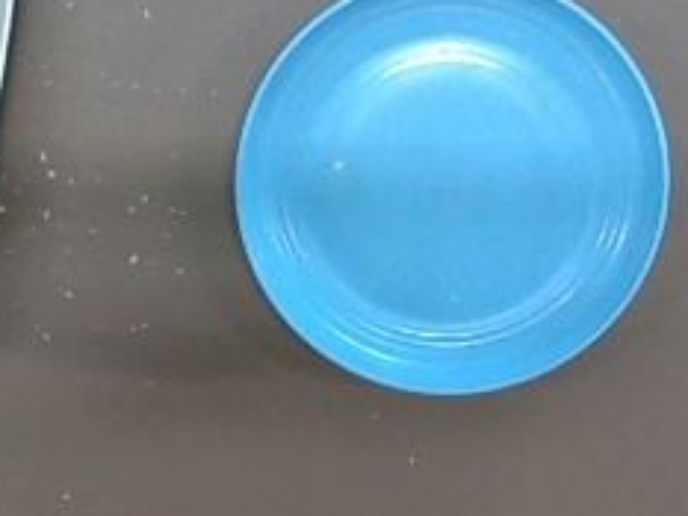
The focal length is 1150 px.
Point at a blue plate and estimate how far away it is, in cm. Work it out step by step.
Pixel: (453, 178)
Edge pixels: (301, 334), (607, 28)
Size in pixels = √((607 - 301)² + (334 - 28)²) = 433 px
Actual size ≈ 19.7 cm
Distance from the camera = focal length × actual size / size in pixels = 1150 × 19.7 / 433 = 52.3 cm
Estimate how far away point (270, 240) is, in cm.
53.5
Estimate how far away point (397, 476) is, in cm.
57.2
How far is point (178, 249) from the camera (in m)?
0.551
